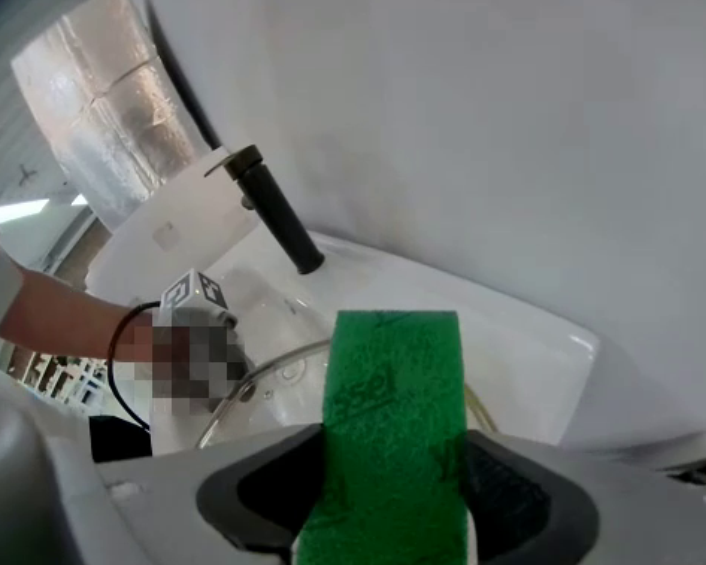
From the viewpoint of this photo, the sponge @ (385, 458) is seventy-three millimetres away.
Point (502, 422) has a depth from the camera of one hundred seven millimetres.
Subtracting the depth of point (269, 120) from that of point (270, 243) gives one hundred sixty-six millimetres.
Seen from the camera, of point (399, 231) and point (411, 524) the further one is point (399, 231).
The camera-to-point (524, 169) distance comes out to one hundred four millimetres.
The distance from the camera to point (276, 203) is two hundred seventy-five millimetres.
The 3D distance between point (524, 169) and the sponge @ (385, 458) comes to one hundred sixty-eight millimetres.
